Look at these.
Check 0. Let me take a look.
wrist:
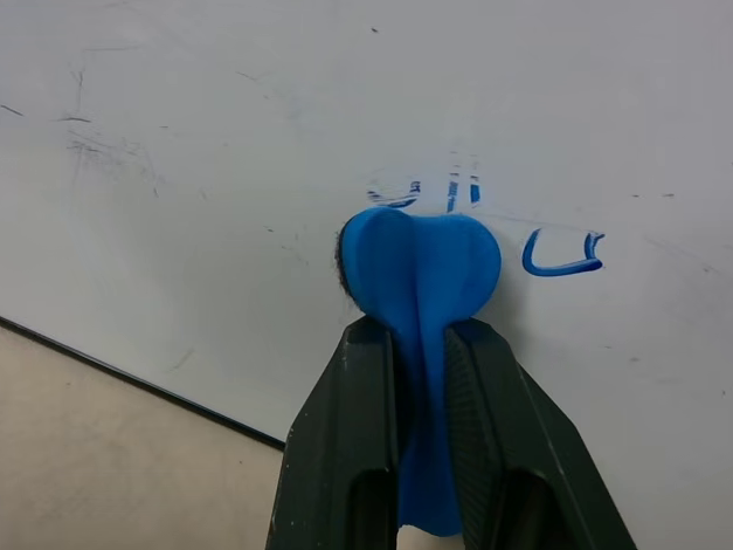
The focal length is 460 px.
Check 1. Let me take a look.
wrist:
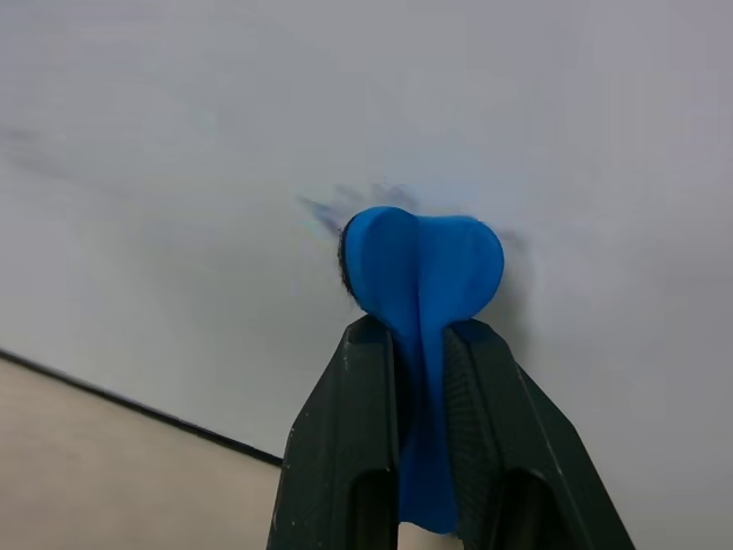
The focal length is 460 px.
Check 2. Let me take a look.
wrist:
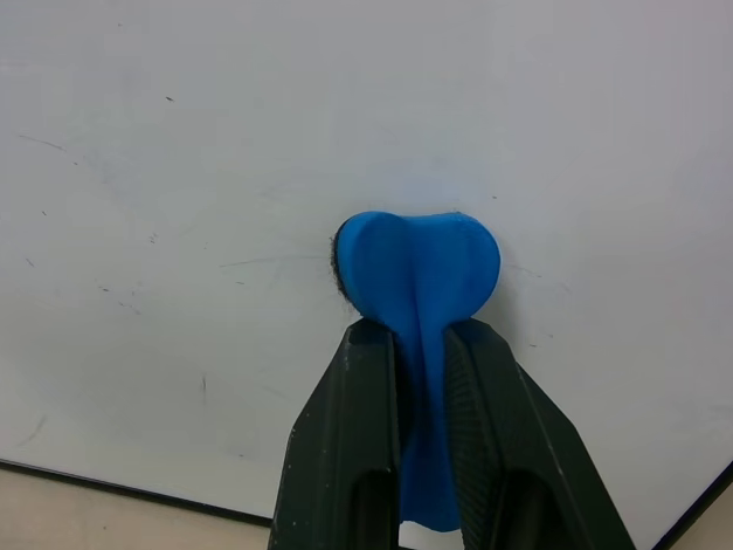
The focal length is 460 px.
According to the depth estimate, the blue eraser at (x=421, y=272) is 0.09 m from the camera.
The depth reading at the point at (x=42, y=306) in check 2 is 0.12 m.
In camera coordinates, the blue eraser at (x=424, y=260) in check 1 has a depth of 0.09 m.
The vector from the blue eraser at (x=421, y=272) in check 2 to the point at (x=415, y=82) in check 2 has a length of 0.04 m.
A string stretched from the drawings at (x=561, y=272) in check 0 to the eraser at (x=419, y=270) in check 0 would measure 0.03 m.
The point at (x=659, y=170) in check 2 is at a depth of 0.09 m.
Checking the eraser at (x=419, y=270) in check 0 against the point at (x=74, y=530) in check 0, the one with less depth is the eraser at (x=419, y=270) in check 0.
